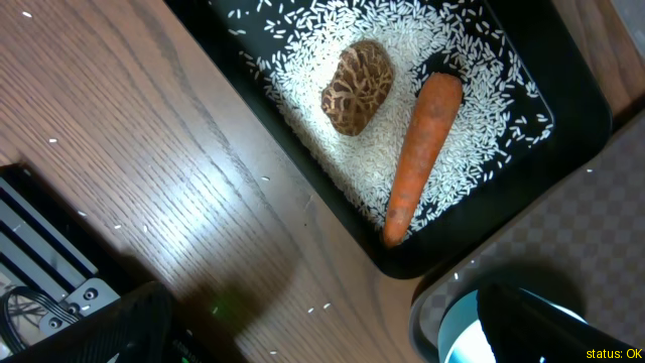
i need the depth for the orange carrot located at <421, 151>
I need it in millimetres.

233 millimetres

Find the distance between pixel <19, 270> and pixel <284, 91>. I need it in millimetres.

245 millimetres

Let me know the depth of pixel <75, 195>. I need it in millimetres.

262 millimetres

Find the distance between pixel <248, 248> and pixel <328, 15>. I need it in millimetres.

192 millimetres

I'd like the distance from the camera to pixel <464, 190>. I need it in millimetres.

264 millimetres

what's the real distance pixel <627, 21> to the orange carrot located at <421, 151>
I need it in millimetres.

180 millimetres

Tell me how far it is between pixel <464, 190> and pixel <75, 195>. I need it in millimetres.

315 millimetres

